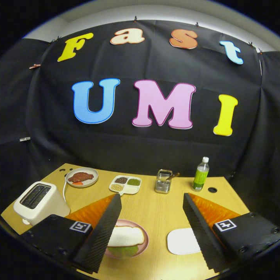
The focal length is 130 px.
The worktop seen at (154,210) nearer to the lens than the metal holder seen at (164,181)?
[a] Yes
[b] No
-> [a] Yes
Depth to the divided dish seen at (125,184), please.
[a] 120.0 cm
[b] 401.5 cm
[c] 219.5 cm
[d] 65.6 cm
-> [d] 65.6 cm
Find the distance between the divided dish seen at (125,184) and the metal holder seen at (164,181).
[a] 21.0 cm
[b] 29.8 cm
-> [a] 21.0 cm
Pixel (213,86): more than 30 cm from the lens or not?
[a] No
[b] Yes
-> [b] Yes
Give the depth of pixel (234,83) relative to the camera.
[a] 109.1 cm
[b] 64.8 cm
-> [b] 64.8 cm
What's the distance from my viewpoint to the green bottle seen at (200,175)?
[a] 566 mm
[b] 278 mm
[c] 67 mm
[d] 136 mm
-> [a] 566 mm
